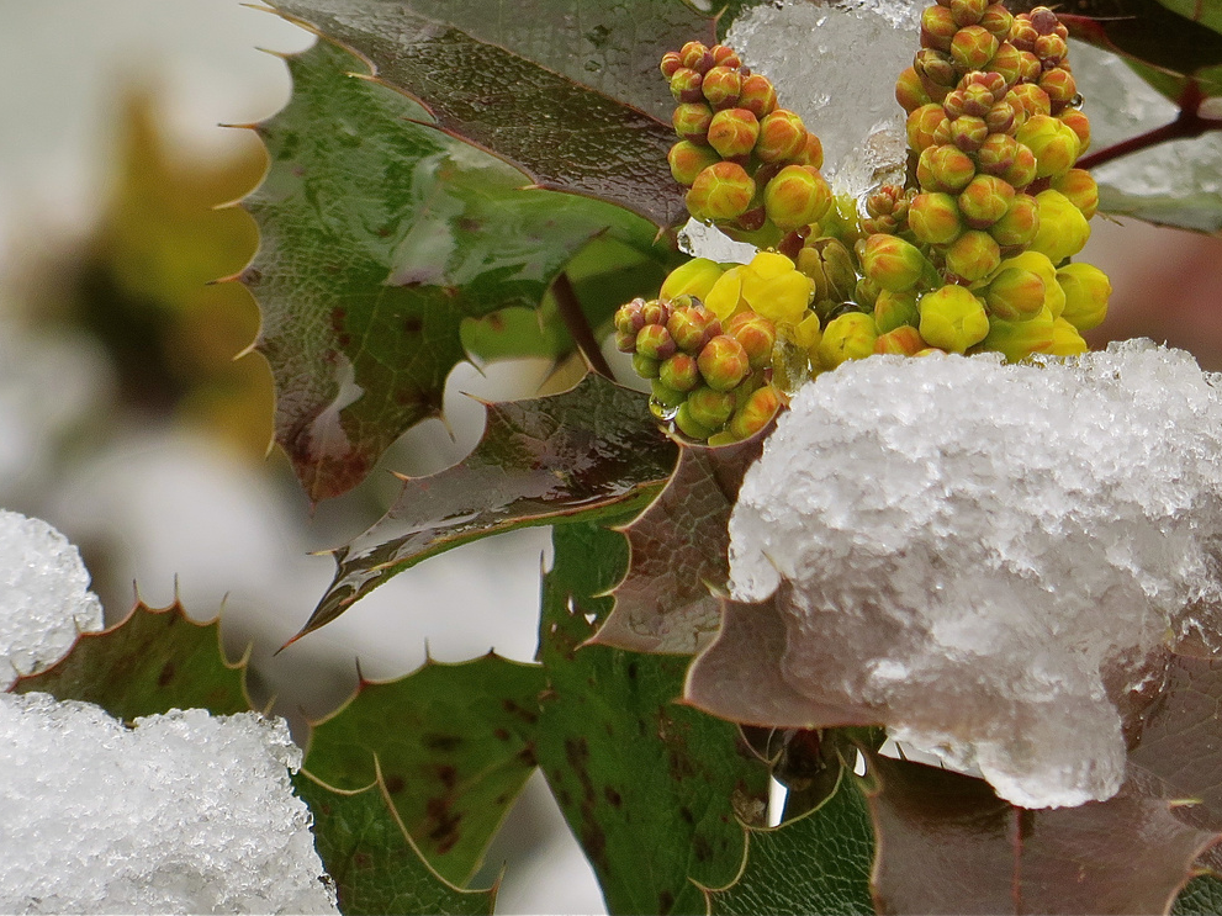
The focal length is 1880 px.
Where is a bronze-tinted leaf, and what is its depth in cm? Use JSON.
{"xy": [513, 485], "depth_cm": 18.6}
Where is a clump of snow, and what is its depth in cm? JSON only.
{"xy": [1020, 549], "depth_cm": 15.9}
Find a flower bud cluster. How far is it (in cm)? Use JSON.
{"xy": [980, 190], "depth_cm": 16.6}
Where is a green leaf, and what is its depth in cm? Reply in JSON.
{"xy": [516, 41], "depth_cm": 20.0}
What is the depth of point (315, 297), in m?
0.222
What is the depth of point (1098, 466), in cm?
16.3
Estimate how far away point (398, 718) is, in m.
0.234
